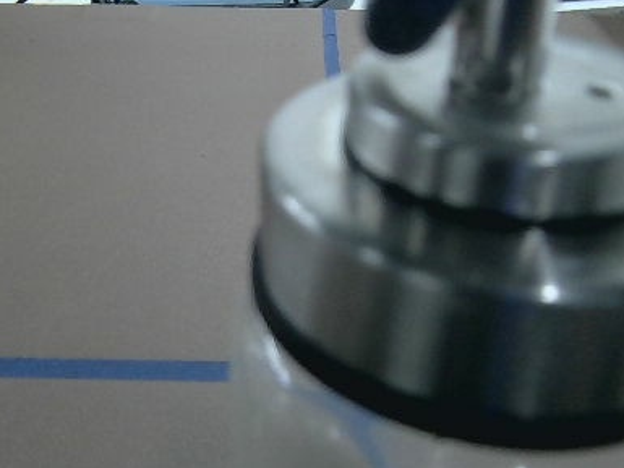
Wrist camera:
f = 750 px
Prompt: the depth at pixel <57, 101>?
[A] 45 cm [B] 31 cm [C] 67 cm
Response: [A]

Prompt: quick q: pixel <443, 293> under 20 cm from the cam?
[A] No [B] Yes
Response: [B]

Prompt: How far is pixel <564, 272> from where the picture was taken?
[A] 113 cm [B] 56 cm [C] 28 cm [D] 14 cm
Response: [D]

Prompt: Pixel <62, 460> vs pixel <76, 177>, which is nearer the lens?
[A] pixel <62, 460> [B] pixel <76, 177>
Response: [A]

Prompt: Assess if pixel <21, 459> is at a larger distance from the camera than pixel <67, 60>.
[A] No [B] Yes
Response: [A]

